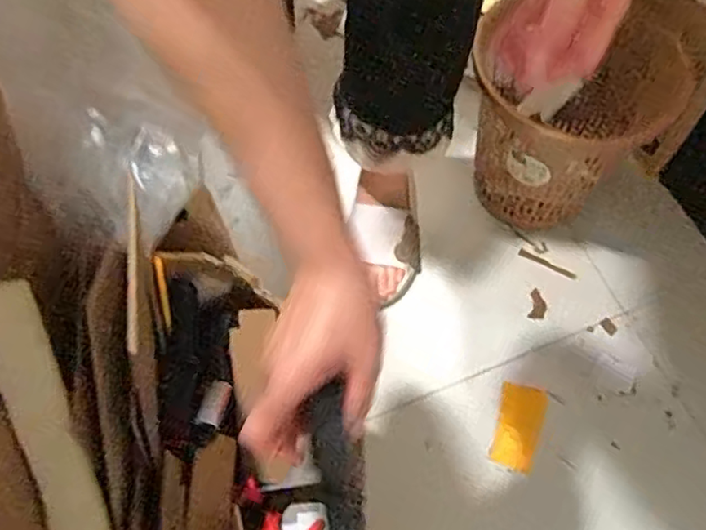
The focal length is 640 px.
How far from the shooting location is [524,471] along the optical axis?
0.850 meters

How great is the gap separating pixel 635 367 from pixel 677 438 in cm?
10.9

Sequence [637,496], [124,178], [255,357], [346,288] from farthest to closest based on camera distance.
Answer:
[637,496] > [255,357] > [124,178] > [346,288]

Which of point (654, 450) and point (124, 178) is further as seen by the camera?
point (654, 450)

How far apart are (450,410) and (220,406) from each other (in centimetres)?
34.1

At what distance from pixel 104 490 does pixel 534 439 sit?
55.0 cm

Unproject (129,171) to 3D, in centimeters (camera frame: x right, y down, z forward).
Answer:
(-21.7, -9.0, 63.0)

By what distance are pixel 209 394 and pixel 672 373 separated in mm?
658

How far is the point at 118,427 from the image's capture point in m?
0.614

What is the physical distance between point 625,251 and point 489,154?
0.268 meters

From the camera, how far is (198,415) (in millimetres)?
700

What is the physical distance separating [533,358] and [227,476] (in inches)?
18.27

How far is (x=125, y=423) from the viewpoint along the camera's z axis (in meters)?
0.618

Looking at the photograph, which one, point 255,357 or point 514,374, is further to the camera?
point 514,374

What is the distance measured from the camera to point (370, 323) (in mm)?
429

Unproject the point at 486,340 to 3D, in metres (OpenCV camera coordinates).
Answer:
(0.196, 0.111, 0.939)

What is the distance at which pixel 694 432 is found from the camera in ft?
2.883

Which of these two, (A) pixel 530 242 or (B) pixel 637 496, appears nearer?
(B) pixel 637 496

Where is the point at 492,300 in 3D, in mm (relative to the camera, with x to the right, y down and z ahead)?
(211, 53, 968)

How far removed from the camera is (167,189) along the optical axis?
64.8cm

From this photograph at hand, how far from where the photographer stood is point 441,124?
82.5 centimetres

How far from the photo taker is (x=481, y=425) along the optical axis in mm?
883

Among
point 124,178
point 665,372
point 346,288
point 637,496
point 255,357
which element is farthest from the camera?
point 665,372
